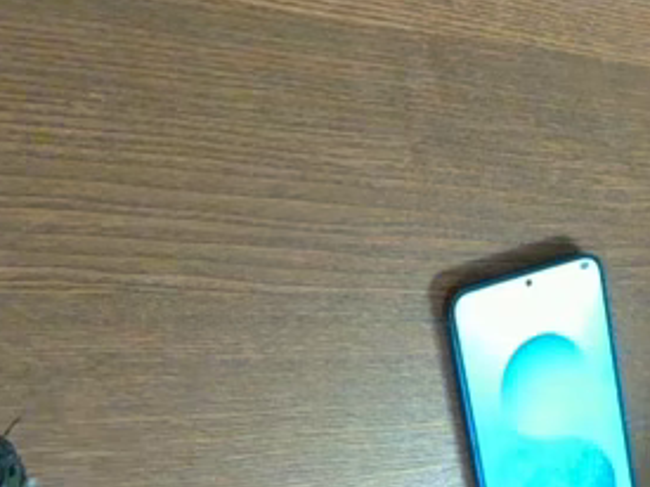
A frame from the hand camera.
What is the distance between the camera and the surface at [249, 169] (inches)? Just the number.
11.1

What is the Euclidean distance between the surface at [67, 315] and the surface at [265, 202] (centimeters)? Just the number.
7.7

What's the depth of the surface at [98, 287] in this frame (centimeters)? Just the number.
27.0

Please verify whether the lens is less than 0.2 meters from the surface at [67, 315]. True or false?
False

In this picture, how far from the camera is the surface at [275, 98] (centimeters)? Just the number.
28.3

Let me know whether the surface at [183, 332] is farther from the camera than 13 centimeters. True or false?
True

